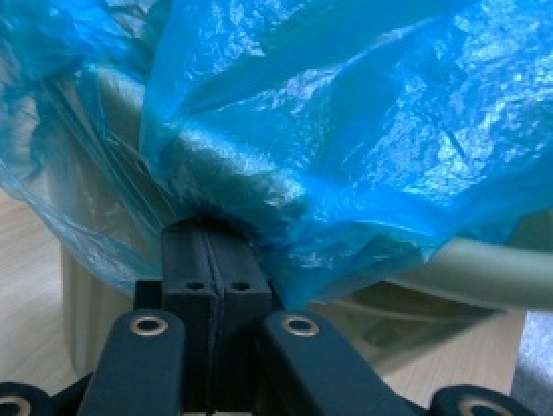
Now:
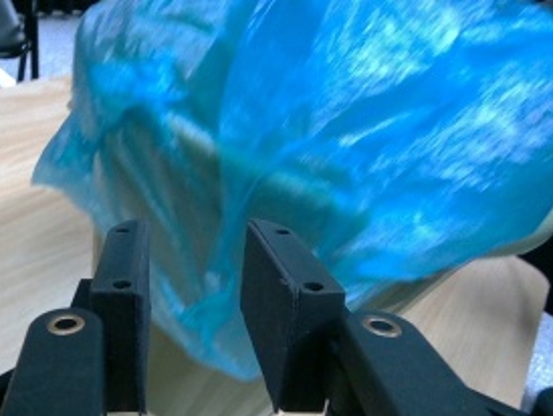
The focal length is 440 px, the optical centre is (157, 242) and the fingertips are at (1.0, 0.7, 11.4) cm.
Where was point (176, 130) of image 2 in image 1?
[102, 83]
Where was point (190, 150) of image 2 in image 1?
[116, 109]
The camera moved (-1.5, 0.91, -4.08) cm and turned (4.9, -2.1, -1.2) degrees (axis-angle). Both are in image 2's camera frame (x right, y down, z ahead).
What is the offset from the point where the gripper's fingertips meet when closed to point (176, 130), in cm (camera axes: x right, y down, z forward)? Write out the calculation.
Same point in image 1: (102, 83)
Lens distortion: small
With the camera's turn undone = (102, 83) rotated by (-4.9, 2.1, 1.2) degrees = (122, 124)
Parallax in x = 122 - 176 = -54 px
Pixels from centre = 122 - 157 = -35 px
Depth = (focal length * move right - pixels from centre * move ahead) / parallax = (440 * (-1.5) - (-35) * (-4.08)) / (-54) = (-660 - 142.8) / (-54) = -802.8 / (-54) = 14.9 cm
Right of the camera = (x - centre x) * depth / focal length = (176 - 157) * 14.9 / 440 = 0.6 cm
Down from the camera = (y - centre y) * depth / focal length = (130 - 242) * 14.9 / 440 = -3.8 cm
From the fingertips = (right, down, depth) - fingertips = (0.6, -3.8, 14.9) - (1.0, 0.7, 11.4) = (-0.4, -4.5, 3.5) cm
Between the fingers? no
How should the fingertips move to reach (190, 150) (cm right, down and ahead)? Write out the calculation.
Same point in image 1: (116, 109)
Lens distortion: small
With the camera's turn undone = (116, 109) rotated by (-4.9, 2.1, 1.2) degrees = (135, 149)
Parallax in x = 135 - 190 = -55 px
Pixels from centre = 135 - 157 = -22 px
Depth = (focal length * move right - pixels from centre * move ahead) / parallax = (440 * (-1.5) - (-22) * (-4.08)) / (-55) = (-660 - 89.76) / (-55) = -749.76 / (-55) = 13.6 cm
Right of the camera = (x - centre x) * depth / focal length = (190 - 157) * 13.6 / 440 = 1.0 cm
Down from the camera = (y - centre y) * depth / focal length = (150 - 242) * 13.6 / 440 = -2.8 cm
From the fingertips = (right, down, depth) - fingertips = (1.0, -2.8, 13.6) - (1.0, 0.7, 11.4) = (0.0, -3.5, 2.2) cm
Between the fingers? no
